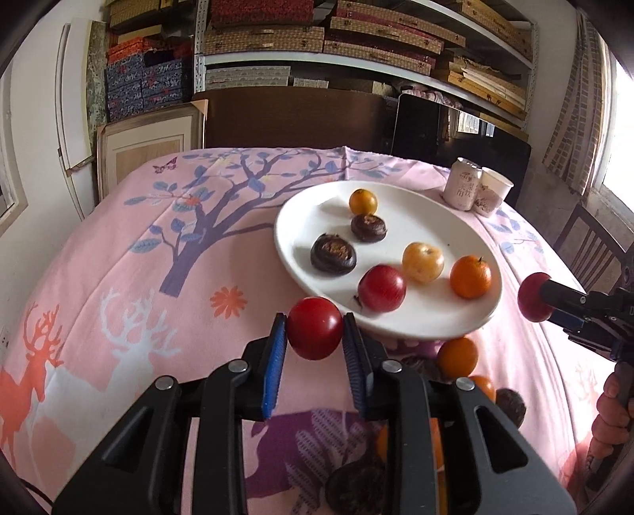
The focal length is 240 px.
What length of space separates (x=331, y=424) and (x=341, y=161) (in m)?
0.464

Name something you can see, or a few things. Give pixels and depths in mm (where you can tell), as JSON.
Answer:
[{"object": "wooden chair", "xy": [594, 246]}, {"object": "white oval plate", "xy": [309, 206], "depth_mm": 291}, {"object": "paper cup", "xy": [491, 194], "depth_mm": 357}, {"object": "pink printed cloth", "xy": [158, 258], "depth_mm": 229}, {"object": "small red tomato", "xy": [314, 334], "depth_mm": 109}]

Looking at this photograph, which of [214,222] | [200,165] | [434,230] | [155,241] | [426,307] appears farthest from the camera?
[200,165]

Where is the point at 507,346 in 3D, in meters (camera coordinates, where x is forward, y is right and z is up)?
(0.181, 0.200, -0.089)

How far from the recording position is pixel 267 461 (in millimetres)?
111

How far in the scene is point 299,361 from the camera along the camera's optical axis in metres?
0.169

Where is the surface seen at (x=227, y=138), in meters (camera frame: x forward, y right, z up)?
(0.968, -0.396, 0.563)

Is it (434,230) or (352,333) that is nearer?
(352,333)

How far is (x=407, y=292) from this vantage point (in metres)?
0.220

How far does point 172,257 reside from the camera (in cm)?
23.2

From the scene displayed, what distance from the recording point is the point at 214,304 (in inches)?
7.73

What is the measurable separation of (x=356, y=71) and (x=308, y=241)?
1201 mm

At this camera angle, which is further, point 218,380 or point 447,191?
point 447,191

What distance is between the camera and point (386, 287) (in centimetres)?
17.9

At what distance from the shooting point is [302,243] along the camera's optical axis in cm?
25.3

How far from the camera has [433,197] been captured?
41.5 cm

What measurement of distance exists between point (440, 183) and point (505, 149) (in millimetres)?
1033

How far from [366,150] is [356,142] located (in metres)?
0.065
